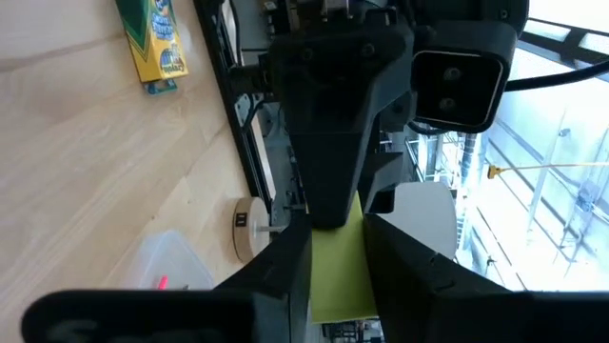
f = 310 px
Q1. Between the yellow block @ <340, 272> and the surface at <568, 163>, which is nearer the lens?
A1. The yellow block @ <340, 272>.

Q2. The surface at <20, 311> vs the surface at <515, 165>, which is nearer the lens?
A2. The surface at <20, 311>.

Q3. For the log: distance between the yellow block @ <340, 272> and the surface at <568, 163>?
A3. ~166.0 in.

Q4. Q: distance between the surface at <113, 34> and the surface at <349, 129>?
A4. ~13.2 in.

Q5. Find the real distance, not the image one, between the surface at <515, 165> and the surface at <352, 62>.
A5. ~180.6 in.

Q6. Of the surface at <352, 62> and the surface at <147, 230>, is the latter farther from the camera? (yes/no)
A6. Yes.

Q7. Now determine: the surface at <349, 129> or the surface at <113, 34>, which is farther from the camera?
A7. The surface at <113, 34>.

Q8. What's the distance between the surface at <147, 230> and the surface at <20, 311>?
A8. ~5.6 in.

